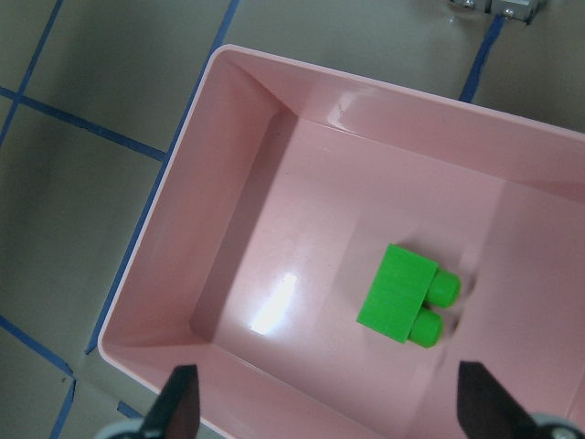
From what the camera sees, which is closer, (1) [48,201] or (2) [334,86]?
(2) [334,86]

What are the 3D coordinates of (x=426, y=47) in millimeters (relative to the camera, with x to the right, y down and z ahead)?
(113, -147, 363)

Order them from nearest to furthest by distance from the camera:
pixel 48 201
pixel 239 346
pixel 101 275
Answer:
pixel 239 346 < pixel 101 275 < pixel 48 201

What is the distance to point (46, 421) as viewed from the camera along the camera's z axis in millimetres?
440

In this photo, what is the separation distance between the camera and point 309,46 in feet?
1.308

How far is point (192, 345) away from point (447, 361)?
0.691 feet

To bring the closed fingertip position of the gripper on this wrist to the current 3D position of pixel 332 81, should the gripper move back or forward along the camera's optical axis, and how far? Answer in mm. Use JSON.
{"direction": "forward", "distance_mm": 128}

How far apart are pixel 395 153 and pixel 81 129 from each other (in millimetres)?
348

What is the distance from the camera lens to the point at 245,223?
0.392 m

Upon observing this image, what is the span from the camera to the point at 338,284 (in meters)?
0.357

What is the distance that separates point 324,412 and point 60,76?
18.40 inches

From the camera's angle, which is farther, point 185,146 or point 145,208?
point 145,208

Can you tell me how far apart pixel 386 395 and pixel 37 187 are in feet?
1.424

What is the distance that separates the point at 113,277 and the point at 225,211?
0.147 metres

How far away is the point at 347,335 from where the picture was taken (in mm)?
350

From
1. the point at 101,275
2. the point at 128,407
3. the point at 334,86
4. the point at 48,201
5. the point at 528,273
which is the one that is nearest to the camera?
the point at 334,86

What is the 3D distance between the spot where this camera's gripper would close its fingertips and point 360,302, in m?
0.194

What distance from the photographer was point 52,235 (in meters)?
0.470

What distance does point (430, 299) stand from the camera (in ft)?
1.007

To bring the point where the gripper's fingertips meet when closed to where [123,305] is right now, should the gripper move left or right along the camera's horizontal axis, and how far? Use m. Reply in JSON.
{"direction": "left", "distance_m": 0.137}

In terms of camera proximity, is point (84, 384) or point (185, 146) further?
point (84, 384)

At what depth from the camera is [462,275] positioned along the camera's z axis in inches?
12.90

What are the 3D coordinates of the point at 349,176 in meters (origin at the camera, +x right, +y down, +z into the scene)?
(0.048, -0.037, 0.367)

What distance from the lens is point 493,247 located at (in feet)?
1.060

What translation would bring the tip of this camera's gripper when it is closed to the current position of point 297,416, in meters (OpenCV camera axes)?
(-0.009, 0.090, 0.158)

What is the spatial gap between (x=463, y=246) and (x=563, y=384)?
11.6cm

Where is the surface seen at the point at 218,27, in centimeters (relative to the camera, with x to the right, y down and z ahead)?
(-7.7, -19.6, 43.5)
